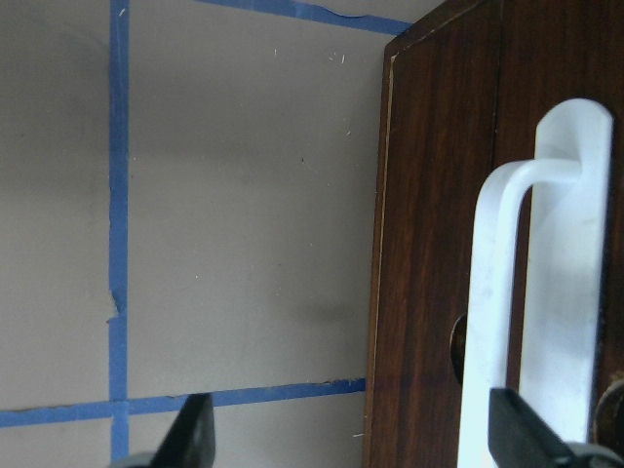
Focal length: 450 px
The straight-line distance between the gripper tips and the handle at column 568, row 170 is 10.7 cm.
